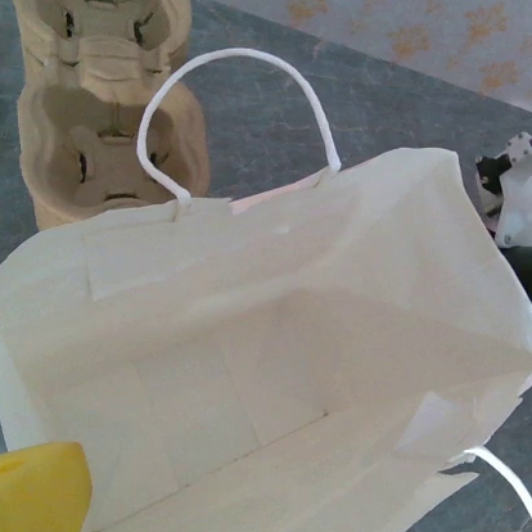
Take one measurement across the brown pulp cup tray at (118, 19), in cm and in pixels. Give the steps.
Physical span ~ 10.4 cm
Edge pixels: (19, 24), (190, 24)
Span in pixels = 190 - 19 = 171 px
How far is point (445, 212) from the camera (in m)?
0.249
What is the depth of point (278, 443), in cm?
41.6
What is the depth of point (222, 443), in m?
0.410
